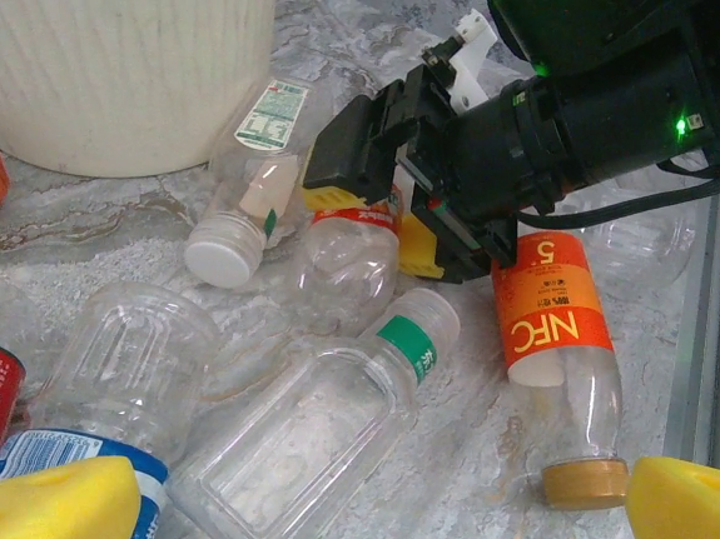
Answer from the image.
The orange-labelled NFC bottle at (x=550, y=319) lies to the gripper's right.
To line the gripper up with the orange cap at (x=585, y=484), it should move 97 millimetres to the right and 106 millimetres down.
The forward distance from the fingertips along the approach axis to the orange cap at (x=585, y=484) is 103 millimetres.
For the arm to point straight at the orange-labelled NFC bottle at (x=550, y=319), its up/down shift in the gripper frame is 50 millimetres down.
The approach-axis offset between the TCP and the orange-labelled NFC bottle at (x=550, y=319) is 163 millimetres.
